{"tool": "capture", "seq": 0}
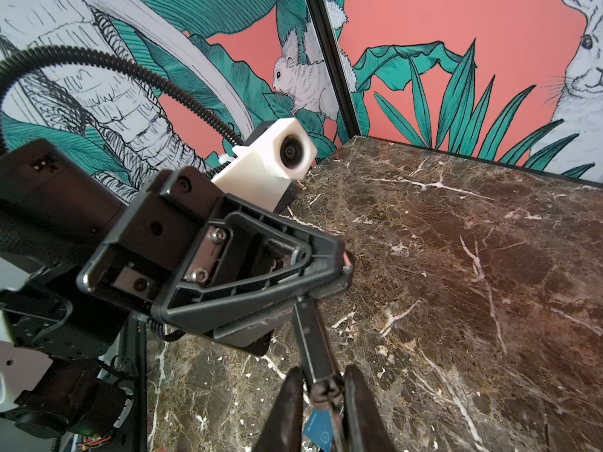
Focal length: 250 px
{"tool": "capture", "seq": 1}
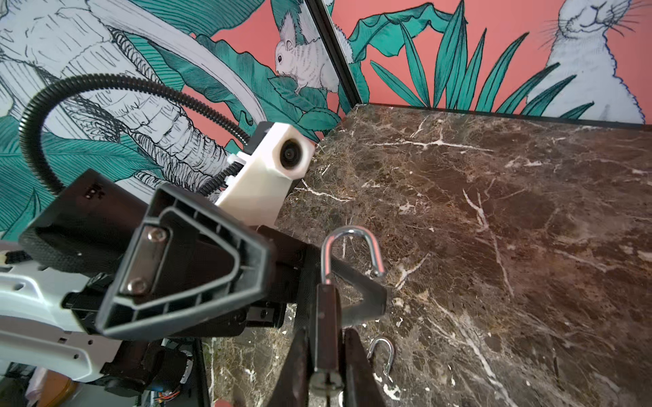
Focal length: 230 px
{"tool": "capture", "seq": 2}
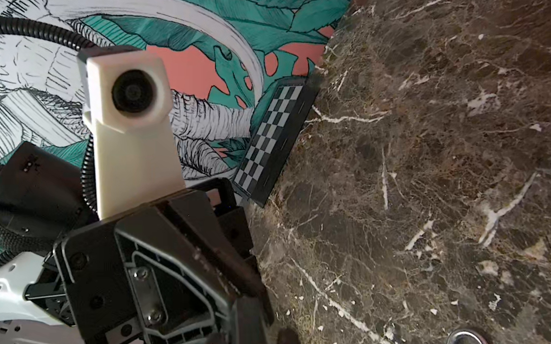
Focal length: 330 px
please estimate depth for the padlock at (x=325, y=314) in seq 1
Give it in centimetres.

8.3 cm

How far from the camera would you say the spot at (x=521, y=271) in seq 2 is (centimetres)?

27.3 cm

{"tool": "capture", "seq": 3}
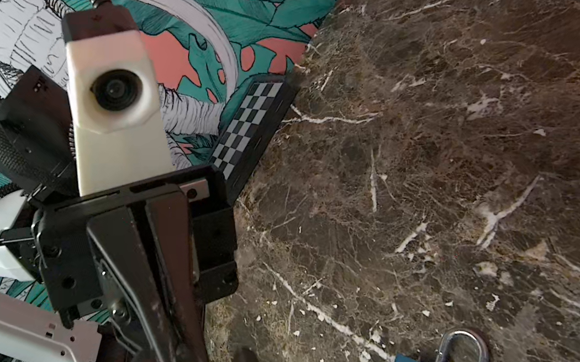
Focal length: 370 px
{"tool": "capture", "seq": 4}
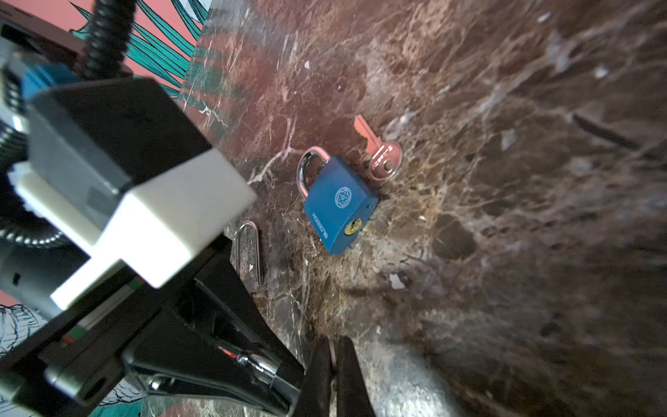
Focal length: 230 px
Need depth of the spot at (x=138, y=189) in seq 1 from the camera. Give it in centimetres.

56.0 cm

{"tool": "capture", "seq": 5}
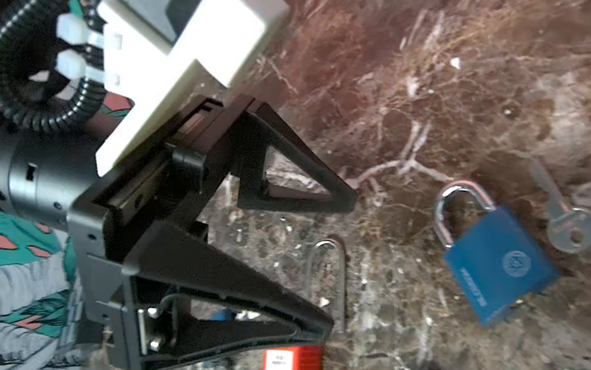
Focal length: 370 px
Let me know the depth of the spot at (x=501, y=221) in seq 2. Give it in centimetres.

29.8 cm

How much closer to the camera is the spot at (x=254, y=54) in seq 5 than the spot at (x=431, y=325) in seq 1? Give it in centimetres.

17.0 cm

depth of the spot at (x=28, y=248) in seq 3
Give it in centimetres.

25.4 cm

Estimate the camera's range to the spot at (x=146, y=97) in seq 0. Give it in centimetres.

55.7 cm

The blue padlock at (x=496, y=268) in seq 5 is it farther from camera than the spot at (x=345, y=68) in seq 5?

no

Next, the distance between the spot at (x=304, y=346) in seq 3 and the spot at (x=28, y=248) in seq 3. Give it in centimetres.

30.7 cm

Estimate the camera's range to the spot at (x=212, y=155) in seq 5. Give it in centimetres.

18.1 cm

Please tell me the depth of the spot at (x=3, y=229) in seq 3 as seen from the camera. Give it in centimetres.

25.9 cm

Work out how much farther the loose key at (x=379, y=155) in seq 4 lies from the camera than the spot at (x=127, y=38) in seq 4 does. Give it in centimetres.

4.5 cm

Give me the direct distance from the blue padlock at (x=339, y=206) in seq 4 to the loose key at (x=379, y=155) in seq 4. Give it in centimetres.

3.1 cm

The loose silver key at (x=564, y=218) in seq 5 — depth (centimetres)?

13.7 cm

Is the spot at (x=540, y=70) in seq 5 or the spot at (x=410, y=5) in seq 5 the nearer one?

the spot at (x=540, y=70) in seq 5

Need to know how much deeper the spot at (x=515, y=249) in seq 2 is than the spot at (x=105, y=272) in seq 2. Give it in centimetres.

12.7 cm

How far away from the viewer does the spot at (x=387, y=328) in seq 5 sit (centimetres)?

19.9 cm

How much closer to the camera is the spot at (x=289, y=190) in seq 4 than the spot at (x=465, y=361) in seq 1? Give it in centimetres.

8.0 cm

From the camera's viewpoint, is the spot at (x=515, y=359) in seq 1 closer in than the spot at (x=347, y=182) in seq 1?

yes

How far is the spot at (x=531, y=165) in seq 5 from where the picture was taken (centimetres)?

15.3 cm

